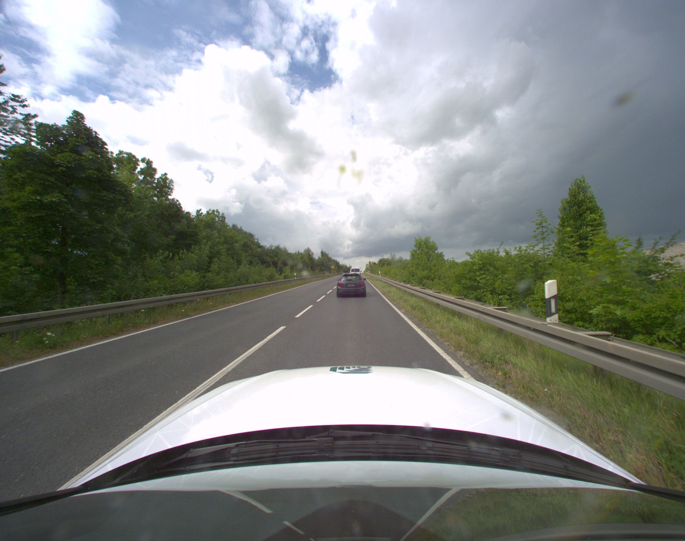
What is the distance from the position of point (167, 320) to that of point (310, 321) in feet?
15.3

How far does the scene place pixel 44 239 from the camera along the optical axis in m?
7.52

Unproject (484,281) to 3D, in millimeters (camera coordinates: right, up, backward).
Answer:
(4896, -443, -9160)

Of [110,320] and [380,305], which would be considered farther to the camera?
[380,305]

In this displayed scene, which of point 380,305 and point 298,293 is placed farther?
point 298,293

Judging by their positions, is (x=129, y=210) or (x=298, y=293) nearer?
(x=129, y=210)

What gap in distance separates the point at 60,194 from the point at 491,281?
45.8ft

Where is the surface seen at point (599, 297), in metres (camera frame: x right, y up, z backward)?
(5.08, -0.57, -5.16)

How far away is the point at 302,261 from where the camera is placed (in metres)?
50.5

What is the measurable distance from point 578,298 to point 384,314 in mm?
5100

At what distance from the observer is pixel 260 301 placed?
13799 millimetres

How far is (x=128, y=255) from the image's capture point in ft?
33.2

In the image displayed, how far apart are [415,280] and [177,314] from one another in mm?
15165

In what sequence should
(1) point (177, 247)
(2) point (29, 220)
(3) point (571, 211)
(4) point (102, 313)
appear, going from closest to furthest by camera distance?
(4) point (102, 313), (2) point (29, 220), (3) point (571, 211), (1) point (177, 247)

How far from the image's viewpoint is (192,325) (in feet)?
24.8

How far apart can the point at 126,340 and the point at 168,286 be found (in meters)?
7.14

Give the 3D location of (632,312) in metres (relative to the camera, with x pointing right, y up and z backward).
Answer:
(4.54, -0.69, -4.08)

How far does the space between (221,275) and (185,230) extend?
691 centimetres

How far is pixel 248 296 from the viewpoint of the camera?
14.8m

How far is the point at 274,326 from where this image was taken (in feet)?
23.4

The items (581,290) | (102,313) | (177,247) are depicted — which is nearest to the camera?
(581,290)

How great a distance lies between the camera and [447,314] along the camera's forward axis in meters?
7.40

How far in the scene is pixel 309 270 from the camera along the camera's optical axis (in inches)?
2141
